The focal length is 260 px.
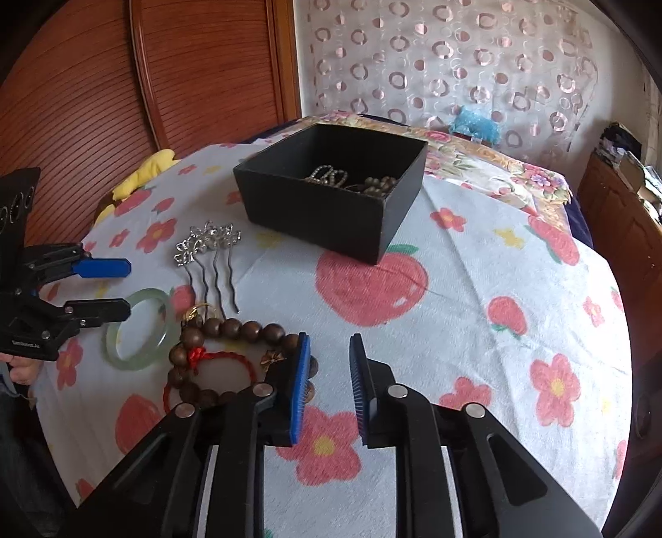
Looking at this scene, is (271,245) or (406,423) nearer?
(406,423)

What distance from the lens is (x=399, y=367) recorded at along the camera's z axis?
0.438 ft

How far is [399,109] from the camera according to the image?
1627 millimetres

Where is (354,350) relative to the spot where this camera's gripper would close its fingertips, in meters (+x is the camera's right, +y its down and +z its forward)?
(0.009, -0.006, -0.022)

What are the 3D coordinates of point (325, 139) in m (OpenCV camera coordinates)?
(-0.006, -0.155, 0.253)

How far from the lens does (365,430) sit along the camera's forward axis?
0.069 metres

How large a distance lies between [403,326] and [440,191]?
172mm

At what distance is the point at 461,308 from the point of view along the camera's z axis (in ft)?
0.507

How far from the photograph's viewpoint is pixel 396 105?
1.611 m

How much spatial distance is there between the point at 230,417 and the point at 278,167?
219mm

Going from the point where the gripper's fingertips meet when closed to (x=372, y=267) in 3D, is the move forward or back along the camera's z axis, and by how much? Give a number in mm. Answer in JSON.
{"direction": "forward", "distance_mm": 52}

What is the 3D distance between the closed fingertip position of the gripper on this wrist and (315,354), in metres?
0.017

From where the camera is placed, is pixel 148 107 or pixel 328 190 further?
pixel 148 107

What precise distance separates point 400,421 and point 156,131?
101.5 cm

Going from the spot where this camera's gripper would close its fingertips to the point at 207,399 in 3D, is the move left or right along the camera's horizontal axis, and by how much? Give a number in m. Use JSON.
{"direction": "left", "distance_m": 0.067}

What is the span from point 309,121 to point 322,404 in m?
1.329

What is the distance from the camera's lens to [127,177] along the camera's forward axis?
0.633 m

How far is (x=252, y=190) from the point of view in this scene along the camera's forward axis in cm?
18.9

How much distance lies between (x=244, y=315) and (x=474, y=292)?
0.527 ft

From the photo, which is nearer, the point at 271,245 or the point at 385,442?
the point at 385,442

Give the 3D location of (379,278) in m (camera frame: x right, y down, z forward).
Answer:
(0.034, 0.000, 0.175)

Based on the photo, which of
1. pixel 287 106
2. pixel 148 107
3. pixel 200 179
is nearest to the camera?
pixel 200 179

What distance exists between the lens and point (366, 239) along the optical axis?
0.166 meters

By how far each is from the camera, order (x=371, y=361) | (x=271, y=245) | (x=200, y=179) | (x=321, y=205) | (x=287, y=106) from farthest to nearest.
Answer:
(x=287, y=106) > (x=200, y=179) > (x=271, y=245) > (x=321, y=205) > (x=371, y=361)

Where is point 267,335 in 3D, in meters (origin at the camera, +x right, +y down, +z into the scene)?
(-0.035, 0.032, 0.139)

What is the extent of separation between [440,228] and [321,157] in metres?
0.155

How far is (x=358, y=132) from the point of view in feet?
0.753
